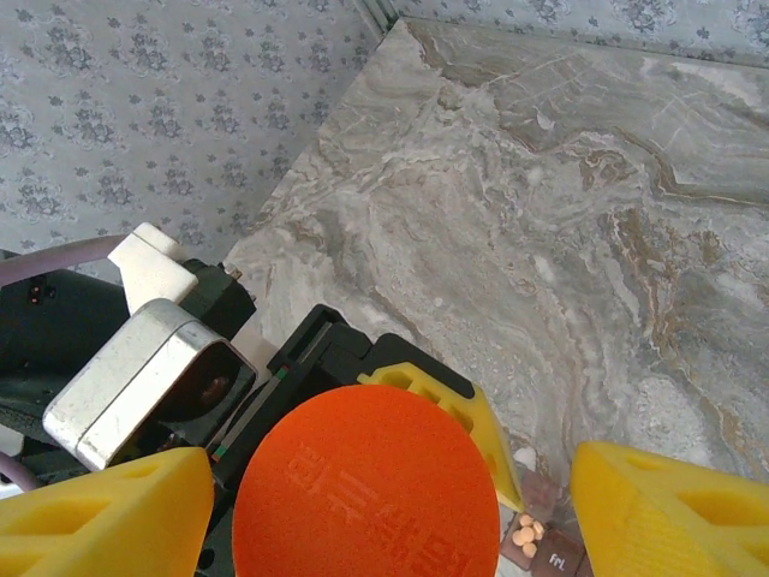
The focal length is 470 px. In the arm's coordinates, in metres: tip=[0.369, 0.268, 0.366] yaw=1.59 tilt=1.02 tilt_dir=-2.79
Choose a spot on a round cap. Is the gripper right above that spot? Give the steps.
Round cap: at (367, 483)
Going straight down, the gripper lands at: (391, 466)
Error right in the image ≈ 0.000 m
Error up in the image ≈ -0.004 m
Image right, in the arm's axes = (cos(yaw), sin(yaw)) = (cos(1.59), sin(1.59)) = (-0.019, 1.000)
Image up, in the arm's axes = (-sin(yaw), cos(yaw)) = (-1.000, -0.019)
Move = error right * image right + error up * image up = 0.000 * (-0.019, 1.000) + (-0.004) * (-1.000, -0.019) = (0.004, 0.000) m
Goal = tip + move = (0.369, 0.268) + (0.004, 0.000) = (0.373, 0.268) m
Length of the move = sqrt(0.004^2 + 0.000^2) = 0.004 m
Lined up (within 0.02 m)? 0.004 < 0.02, so yes
